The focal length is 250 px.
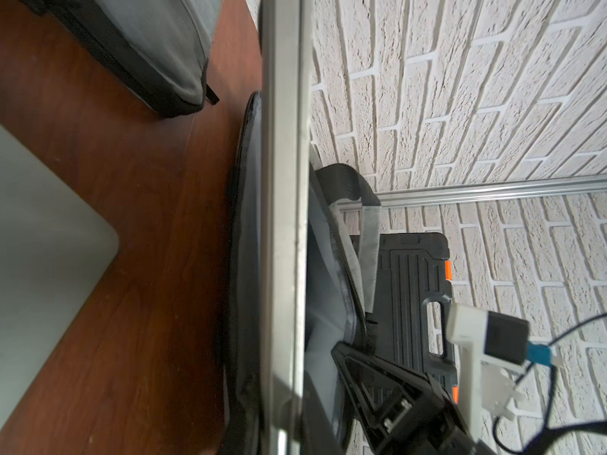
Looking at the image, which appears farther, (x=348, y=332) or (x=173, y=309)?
(x=348, y=332)

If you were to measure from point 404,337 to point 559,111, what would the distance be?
51.3cm

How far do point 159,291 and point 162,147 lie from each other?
0.097 m

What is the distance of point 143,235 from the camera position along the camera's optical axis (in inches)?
6.28

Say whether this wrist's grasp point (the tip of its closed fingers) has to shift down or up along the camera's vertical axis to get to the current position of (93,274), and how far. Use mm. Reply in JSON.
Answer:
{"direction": "up", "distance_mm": 29}

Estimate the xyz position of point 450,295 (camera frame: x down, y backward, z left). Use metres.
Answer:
(0.126, -0.528, -0.285)

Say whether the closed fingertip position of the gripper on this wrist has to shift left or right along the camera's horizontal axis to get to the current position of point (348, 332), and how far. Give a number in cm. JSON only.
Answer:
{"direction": "right", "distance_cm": 5.1}

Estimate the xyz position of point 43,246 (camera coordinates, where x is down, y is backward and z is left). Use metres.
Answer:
(0.008, -0.103, 0.117)

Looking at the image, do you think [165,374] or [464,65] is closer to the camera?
[165,374]

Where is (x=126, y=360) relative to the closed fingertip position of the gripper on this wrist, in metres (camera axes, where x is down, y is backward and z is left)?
(0.023, -0.050, 0.099)

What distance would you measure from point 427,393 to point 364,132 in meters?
0.503

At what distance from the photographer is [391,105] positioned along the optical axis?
528mm

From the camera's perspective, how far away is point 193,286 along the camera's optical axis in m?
0.202

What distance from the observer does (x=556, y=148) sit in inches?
25.06

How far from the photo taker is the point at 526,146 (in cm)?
63.4

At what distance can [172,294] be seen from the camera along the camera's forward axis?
0.590 feet

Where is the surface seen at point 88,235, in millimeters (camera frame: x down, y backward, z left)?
(4, -122, 112)

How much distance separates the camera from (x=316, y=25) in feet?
1.293

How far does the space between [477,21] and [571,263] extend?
24.54 inches

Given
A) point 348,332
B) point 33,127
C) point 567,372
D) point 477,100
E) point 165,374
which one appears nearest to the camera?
point 33,127

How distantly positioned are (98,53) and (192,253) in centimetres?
13.3

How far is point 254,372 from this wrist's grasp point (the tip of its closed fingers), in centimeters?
9.6

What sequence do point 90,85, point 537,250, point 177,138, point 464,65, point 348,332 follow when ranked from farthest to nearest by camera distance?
point 537,250
point 464,65
point 348,332
point 177,138
point 90,85

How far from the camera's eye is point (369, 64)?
1.483 ft

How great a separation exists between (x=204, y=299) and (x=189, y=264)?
3.6cm

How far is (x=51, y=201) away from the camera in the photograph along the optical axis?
0.107m

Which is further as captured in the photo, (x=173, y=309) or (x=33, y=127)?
(x=173, y=309)
